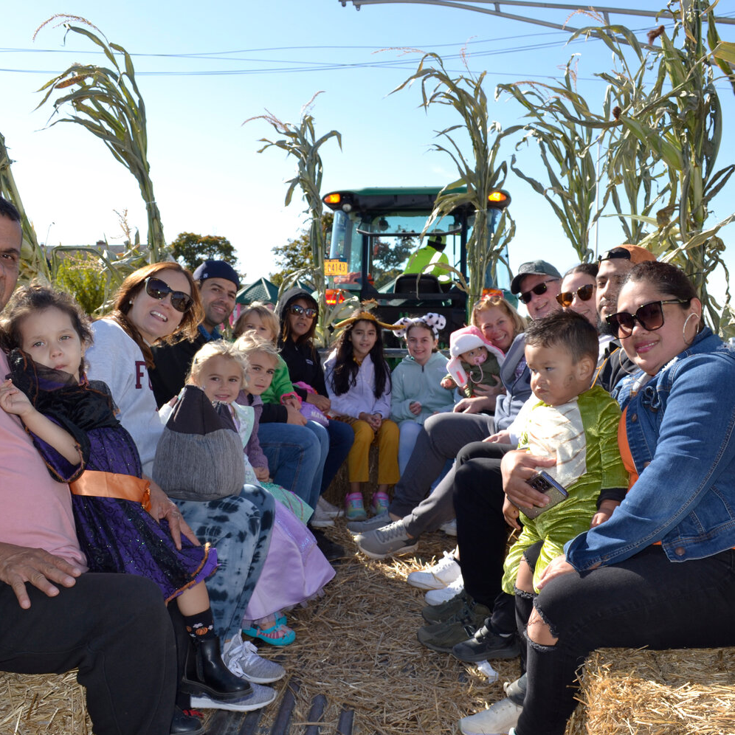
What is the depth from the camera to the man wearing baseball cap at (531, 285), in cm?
343.9
